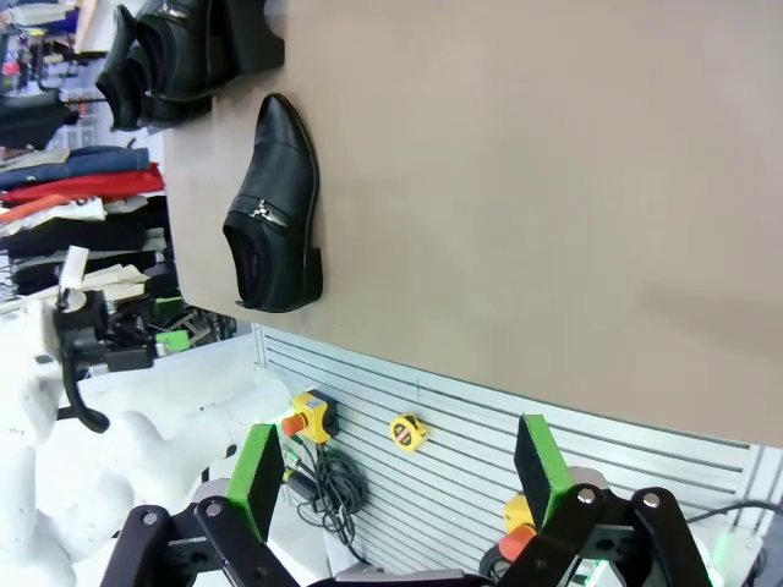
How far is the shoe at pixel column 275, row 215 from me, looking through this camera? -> ~488 mm
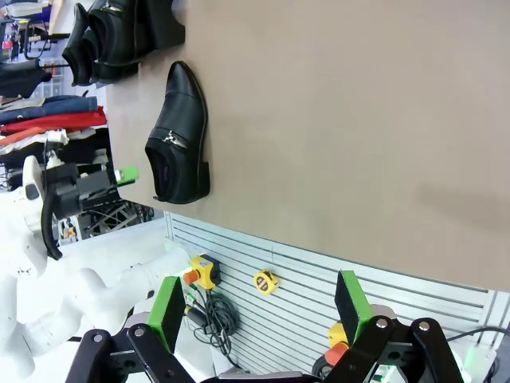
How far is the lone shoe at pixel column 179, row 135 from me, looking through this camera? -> ~489 mm
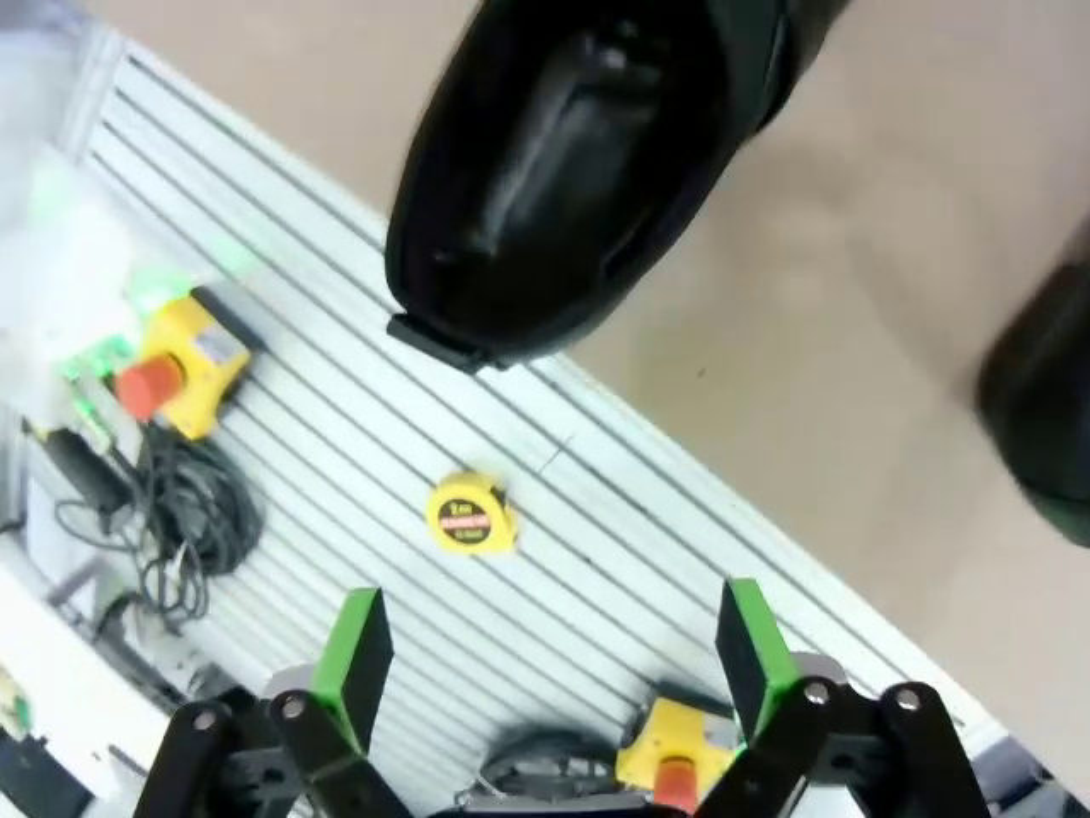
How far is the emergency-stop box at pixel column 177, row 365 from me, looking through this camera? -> ~383 mm
